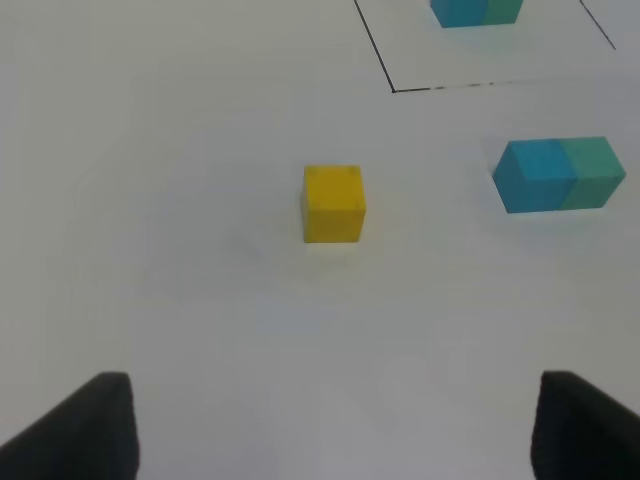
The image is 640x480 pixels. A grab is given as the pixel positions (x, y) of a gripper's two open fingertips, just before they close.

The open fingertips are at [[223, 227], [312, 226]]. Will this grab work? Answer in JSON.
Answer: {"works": false, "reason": "finger_hits_object"}

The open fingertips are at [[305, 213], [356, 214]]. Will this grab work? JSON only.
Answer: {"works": false, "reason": "too_narrow"}

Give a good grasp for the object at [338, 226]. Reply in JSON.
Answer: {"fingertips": [[287, 213], [373, 214]]}

